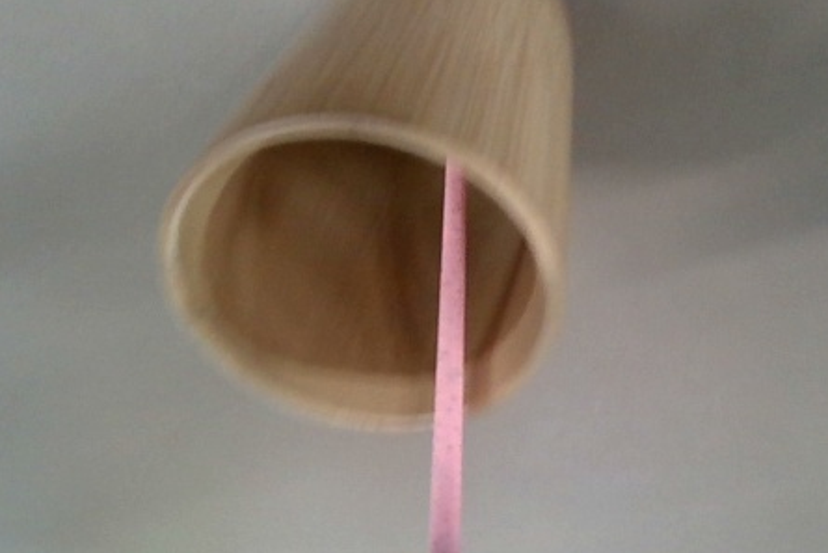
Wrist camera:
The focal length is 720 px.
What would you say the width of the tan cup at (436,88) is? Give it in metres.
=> approximately 0.080 metres
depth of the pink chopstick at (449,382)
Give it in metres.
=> approximately 0.163 metres
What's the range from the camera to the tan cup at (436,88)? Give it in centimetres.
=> approximately 14.6 centimetres
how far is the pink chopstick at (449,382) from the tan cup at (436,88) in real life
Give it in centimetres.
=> approximately 6.3 centimetres
